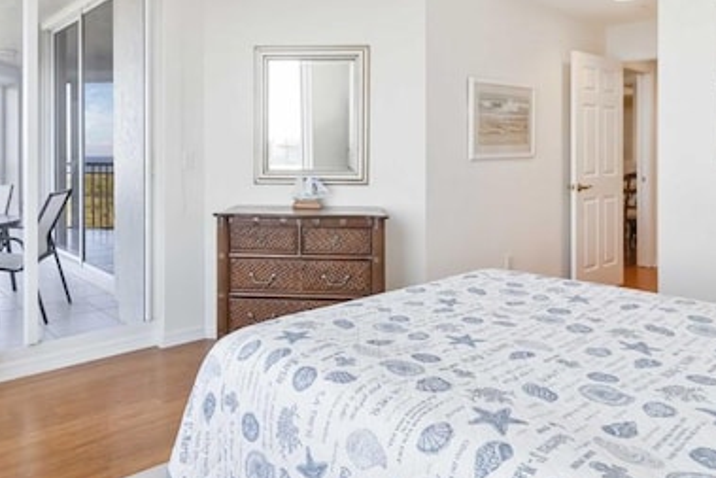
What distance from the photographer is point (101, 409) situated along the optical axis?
9.26 feet

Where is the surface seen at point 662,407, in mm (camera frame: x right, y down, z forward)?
(620, 341, 1380)

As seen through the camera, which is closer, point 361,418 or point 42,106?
point 361,418

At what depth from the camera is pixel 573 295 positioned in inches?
90.2

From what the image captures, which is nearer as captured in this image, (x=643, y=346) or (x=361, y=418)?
(x=361, y=418)

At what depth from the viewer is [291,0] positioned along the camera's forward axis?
12.6 feet

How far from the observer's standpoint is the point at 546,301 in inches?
87.1

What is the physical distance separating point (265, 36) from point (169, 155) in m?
1.00

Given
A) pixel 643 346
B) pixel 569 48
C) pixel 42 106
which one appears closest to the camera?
pixel 643 346

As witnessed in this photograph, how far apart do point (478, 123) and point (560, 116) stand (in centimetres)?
114

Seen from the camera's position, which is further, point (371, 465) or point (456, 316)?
point (456, 316)

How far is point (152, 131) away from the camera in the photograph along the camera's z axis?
144 inches

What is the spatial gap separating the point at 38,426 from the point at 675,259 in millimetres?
3451

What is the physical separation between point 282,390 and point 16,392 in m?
2.20

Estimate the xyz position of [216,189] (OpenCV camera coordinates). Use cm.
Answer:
(-94, -33, 393)

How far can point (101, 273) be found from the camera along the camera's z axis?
12.4ft

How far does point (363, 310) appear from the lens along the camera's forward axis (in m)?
2.01

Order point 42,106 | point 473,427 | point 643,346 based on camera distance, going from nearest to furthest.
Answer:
1. point 473,427
2. point 643,346
3. point 42,106

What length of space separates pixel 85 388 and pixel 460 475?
2513 millimetres

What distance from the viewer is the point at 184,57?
3708 millimetres

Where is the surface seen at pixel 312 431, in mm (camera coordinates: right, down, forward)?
(-105, 416, 1365)

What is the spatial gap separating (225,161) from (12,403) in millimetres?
1867

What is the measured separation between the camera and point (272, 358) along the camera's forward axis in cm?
156
